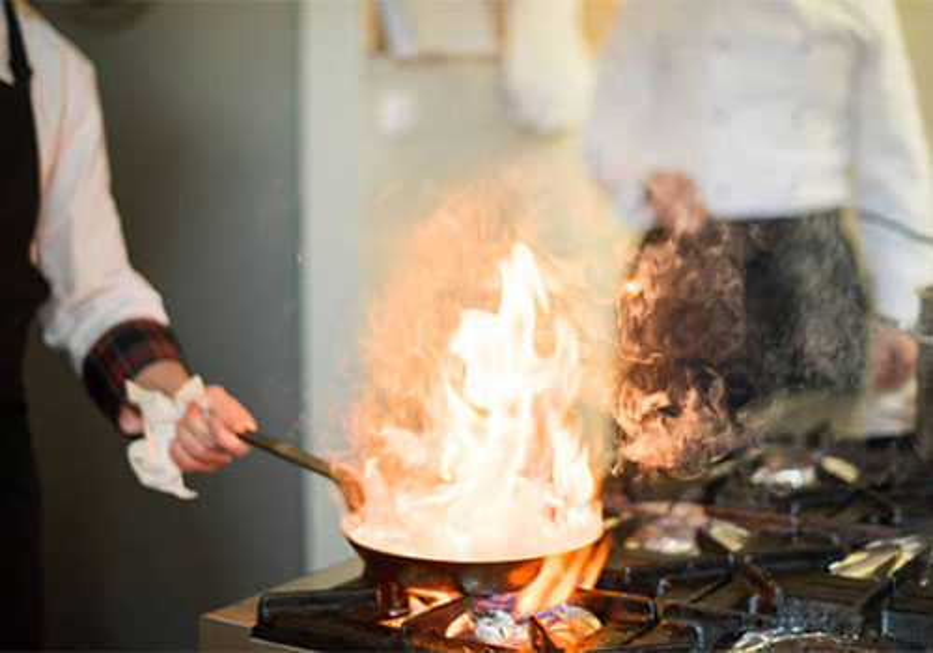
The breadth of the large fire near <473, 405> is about 0.8 ft.
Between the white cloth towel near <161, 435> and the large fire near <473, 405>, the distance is 1.2 ft.
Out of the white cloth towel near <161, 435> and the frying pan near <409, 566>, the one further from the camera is the white cloth towel.
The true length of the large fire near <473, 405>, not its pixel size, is 1.3 ft.
